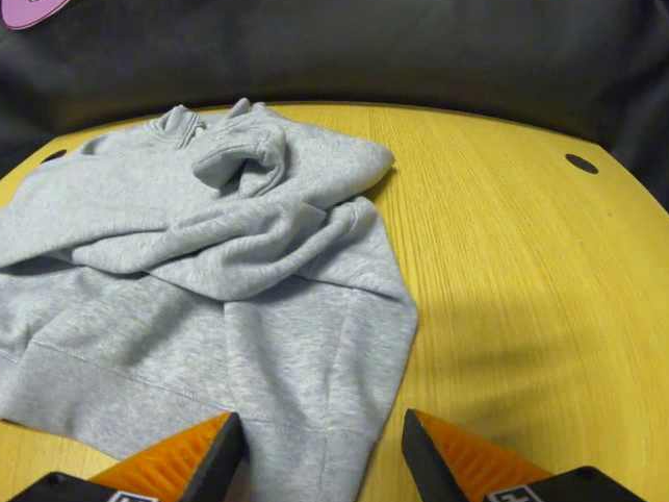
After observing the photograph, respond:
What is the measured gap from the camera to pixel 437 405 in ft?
0.476

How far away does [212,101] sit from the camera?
20.12 inches

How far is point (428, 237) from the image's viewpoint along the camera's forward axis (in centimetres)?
24.6

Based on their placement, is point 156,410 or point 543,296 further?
point 543,296

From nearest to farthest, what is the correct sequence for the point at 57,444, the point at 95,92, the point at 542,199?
1. the point at 57,444
2. the point at 542,199
3. the point at 95,92

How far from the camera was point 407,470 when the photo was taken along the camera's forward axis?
11.8 centimetres

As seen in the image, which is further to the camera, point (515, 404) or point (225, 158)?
point (225, 158)

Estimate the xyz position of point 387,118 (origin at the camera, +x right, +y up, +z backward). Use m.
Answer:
(0.080, 0.224, -0.458)

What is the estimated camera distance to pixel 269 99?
0.512 meters

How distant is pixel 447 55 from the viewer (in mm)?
424

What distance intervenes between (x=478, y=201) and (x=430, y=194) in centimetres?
4.6

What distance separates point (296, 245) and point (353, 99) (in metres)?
0.429

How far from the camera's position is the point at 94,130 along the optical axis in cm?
50.2

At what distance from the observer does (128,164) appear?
27.4cm

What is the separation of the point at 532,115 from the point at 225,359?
0.625m

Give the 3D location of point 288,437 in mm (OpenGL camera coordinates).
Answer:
(-18, -87, -118)

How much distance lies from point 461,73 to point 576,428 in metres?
0.544

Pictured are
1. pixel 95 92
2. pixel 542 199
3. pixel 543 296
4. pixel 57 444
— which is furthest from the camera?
pixel 95 92

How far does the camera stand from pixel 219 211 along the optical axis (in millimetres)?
187

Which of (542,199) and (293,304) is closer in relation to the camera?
(293,304)

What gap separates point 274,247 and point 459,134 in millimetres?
364

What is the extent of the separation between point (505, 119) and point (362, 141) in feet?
1.224

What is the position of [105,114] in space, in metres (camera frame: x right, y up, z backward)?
(-0.443, 0.326, -0.499)
